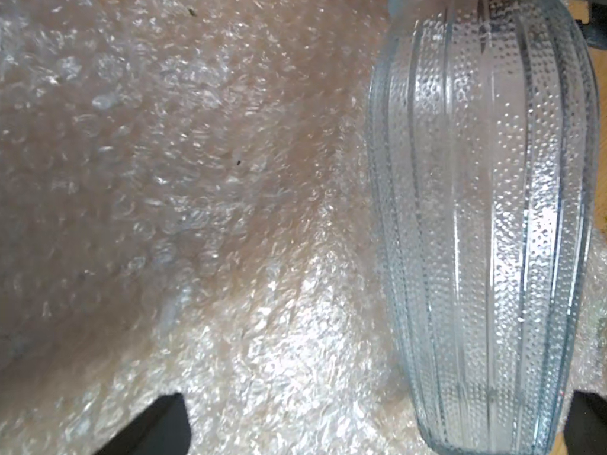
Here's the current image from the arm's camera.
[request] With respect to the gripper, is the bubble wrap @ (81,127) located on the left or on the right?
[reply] left
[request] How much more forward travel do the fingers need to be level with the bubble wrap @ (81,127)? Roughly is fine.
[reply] 8 centimeters
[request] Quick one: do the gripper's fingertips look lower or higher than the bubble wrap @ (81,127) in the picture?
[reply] lower
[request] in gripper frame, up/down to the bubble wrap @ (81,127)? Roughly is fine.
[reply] up by 4 centimeters
